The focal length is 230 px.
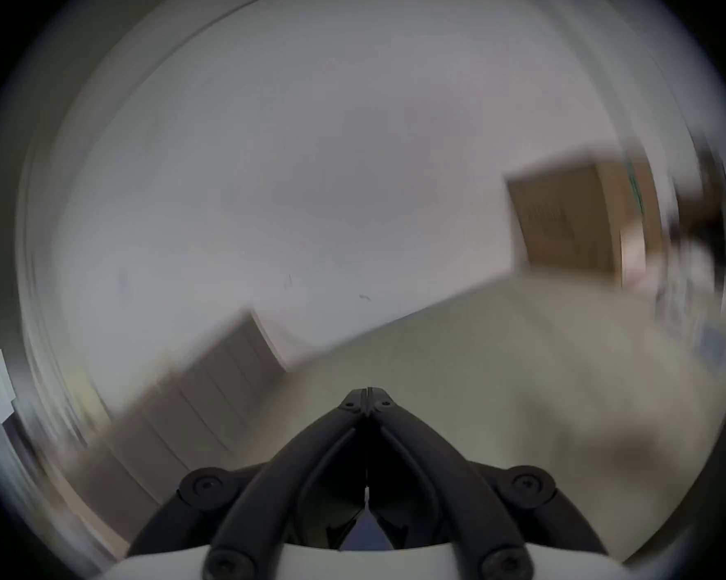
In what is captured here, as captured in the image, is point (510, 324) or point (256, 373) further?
point (256, 373)

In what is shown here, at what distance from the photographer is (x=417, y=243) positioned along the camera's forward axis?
3.573 ft

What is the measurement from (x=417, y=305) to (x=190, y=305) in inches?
56.01

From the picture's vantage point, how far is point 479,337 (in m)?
0.719

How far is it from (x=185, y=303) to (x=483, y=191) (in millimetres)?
1891

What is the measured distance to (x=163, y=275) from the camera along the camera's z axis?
124.3cm

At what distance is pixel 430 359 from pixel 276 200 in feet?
3.425

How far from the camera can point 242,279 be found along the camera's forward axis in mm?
1205

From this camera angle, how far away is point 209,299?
124.8 cm

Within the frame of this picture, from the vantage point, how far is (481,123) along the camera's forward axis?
907 millimetres

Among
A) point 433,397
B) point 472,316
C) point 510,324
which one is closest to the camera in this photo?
point 433,397

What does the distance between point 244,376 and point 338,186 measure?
964 millimetres

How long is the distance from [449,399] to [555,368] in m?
0.277

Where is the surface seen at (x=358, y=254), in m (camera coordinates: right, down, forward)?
(-0.022, -0.175, 1.126)

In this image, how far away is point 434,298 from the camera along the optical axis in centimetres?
113.1

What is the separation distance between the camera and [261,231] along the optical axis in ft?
3.757

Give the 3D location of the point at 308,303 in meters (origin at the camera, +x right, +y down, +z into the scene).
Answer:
(-0.285, 0.069, 1.198)

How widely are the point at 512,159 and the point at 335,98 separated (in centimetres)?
98.0

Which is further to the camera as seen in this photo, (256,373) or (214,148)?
(214,148)

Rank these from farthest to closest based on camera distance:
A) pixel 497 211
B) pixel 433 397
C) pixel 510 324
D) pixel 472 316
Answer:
pixel 497 211 > pixel 472 316 > pixel 510 324 > pixel 433 397

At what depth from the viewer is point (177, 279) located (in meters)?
1.240

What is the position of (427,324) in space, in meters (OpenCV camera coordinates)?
(0.306, 0.162, 1.074)

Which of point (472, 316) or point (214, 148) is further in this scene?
point (214, 148)
